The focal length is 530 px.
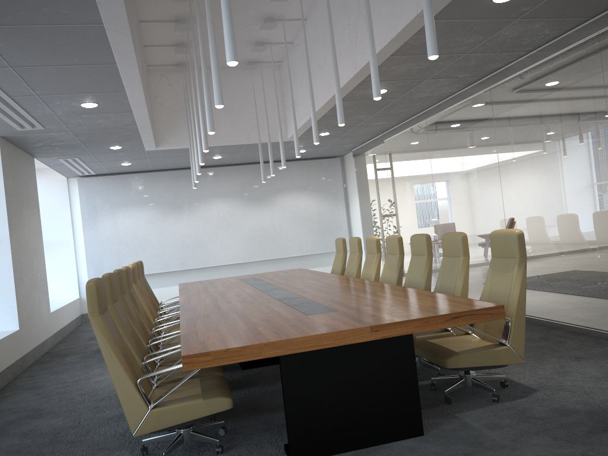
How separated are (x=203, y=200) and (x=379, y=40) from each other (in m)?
8.25

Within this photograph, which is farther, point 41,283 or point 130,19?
point 41,283

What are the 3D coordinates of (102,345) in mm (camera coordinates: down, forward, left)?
(839, 3750, 1436)

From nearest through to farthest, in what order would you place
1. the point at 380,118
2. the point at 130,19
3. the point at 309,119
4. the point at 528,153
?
the point at 130,19 → the point at 528,153 → the point at 309,119 → the point at 380,118

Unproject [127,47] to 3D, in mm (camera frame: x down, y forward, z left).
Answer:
(-1701, 4955, 1662)

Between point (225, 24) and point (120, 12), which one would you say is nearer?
point (225, 24)

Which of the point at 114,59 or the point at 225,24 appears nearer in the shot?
the point at 225,24

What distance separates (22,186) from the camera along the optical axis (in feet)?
29.0

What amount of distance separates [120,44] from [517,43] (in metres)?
4.41

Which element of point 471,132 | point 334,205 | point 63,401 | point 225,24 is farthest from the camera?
point 334,205

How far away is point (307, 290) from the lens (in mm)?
6137

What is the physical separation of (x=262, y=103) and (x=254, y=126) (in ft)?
1.62

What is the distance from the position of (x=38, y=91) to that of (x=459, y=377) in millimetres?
5423

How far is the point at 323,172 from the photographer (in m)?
14.0

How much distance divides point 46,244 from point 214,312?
9.04 m

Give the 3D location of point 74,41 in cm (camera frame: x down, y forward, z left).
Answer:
(-167, 471, 205)

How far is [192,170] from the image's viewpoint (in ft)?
32.6

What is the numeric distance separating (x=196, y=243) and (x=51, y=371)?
5.98 metres

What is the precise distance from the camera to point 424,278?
610 centimetres

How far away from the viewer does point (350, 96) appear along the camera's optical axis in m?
7.81

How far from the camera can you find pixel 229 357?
3.35 meters

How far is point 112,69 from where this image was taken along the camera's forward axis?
18.2 feet

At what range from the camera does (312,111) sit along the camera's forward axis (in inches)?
251
